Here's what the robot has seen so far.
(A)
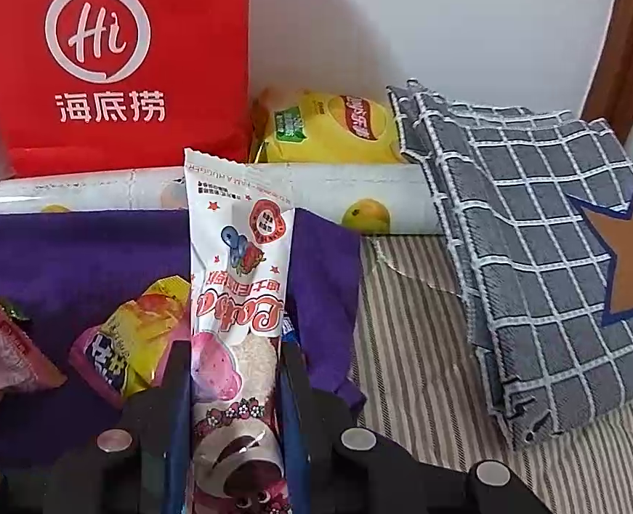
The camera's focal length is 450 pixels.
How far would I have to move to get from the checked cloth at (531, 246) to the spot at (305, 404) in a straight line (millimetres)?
Around 307mm, point to point.
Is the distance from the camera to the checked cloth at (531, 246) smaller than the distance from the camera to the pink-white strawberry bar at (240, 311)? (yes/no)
no
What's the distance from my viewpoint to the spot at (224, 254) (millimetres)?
The depth is 114mm.
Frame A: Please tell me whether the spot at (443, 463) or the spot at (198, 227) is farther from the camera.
The spot at (443, 463) is more distant.
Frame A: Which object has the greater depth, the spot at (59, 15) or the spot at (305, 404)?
That would be the spot at (59, 15).
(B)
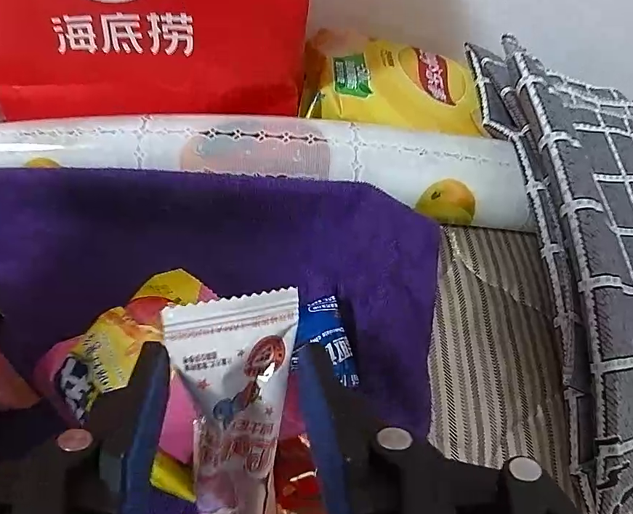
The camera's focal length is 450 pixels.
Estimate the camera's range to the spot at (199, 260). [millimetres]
The spot at (199, 260) sits about 239mm away.
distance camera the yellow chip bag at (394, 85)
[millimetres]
Close to 305mm.
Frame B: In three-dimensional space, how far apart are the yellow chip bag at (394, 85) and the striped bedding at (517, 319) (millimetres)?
That's roughly 179mm.
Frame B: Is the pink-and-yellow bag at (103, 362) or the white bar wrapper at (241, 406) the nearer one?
That would be the white bar wrapper.
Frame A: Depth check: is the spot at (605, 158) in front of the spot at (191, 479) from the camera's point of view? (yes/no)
no
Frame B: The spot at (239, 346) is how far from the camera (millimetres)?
The camera is 118mm from the spot at (239, 346).
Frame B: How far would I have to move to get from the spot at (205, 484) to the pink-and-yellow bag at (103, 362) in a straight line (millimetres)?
Approximately 56mm.
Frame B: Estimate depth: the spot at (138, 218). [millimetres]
Somewhere near 241mm.
